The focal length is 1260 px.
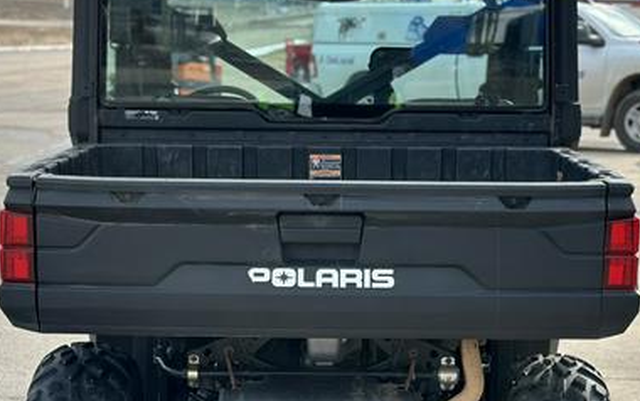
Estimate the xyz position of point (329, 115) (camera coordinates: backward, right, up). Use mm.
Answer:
(-5011, 37, 337)

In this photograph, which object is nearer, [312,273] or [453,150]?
[312,273]

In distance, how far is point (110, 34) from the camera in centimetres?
486

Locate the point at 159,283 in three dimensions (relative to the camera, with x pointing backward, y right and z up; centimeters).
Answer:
(-362, -46, -24)

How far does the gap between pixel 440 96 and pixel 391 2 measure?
42cm

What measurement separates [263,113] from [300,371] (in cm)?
123

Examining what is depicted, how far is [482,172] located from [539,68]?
18.1 inches

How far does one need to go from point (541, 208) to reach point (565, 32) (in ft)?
4.83

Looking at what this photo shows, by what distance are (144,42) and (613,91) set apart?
41.8ft

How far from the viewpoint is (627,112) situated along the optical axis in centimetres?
1689

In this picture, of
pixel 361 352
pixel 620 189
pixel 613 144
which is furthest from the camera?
pixel 613 144

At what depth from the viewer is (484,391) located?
4.35 m

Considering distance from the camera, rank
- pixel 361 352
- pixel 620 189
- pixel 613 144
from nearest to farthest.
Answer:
pixel 620 189, pixel 361 352, pixel 613 144

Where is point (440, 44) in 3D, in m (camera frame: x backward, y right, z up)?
(-5.01, 0.48, 0.62)

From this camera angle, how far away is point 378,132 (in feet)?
16.3

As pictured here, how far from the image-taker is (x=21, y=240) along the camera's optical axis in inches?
142

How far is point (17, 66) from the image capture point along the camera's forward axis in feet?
131

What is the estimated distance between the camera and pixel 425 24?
5.01 m

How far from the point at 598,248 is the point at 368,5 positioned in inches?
67.6

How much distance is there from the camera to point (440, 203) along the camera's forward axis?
3567 mm

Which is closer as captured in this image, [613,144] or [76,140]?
[76,140]

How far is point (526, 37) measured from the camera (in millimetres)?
4896
